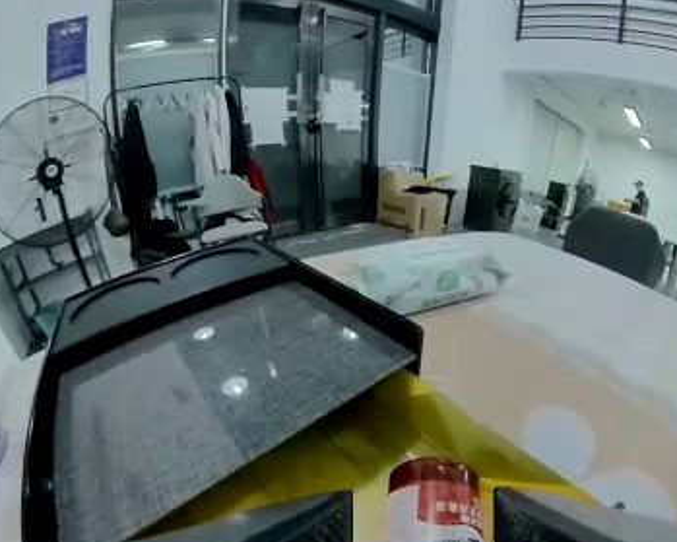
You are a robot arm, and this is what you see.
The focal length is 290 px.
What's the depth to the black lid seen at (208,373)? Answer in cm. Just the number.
17.6

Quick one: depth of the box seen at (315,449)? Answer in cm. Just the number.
17.0

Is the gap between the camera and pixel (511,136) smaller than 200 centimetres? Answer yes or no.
No

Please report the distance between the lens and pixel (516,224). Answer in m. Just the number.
4.318

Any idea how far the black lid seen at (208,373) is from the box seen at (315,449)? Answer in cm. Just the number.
8.3

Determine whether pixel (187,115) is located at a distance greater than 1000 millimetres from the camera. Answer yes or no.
Yes

